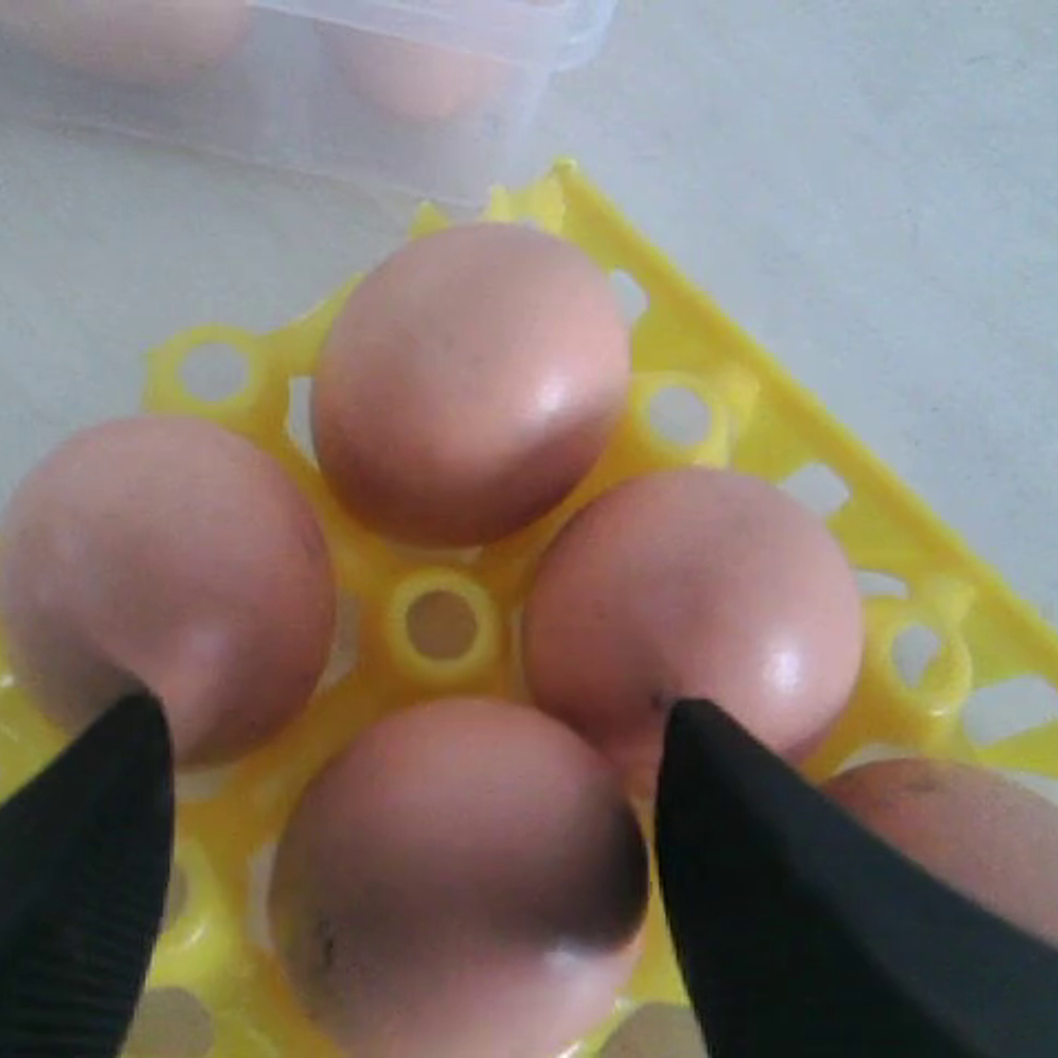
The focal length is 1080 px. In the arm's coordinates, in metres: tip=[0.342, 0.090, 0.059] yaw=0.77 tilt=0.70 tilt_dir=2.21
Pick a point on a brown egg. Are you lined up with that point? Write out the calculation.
Brown egg: pixel (452, 902)
Where the gripper would land, going straight down: (430, 772)
Offset right in the image: about 0.002 m
Offset up in the image: about -0.013 m
Image right, in the arm's axes = (cos(yaw), sin(yaw)) = (cos(0.77), sin(0.77)) = (0.718, 0.696)
Image up, in the arm's axes = (-sin(yaw), cos(yaw)) = (-0.696, 0.718)
Move = offset right * image right + offset up * image up = 0.002 * (0.718, 0.696) + (-0.013) * (-0.696, 0.718) = (0.010, -0.008) m
New position = tip + move = (0.342, 0.090) + (0.010, -0.008) = (0.352, 0.082) m
Length of the move = sqrt(0.010^2 + (-0.008)^2) = 0.013 m
Lined up (within 0.02 m)? 0.013 < 0.02, so yes
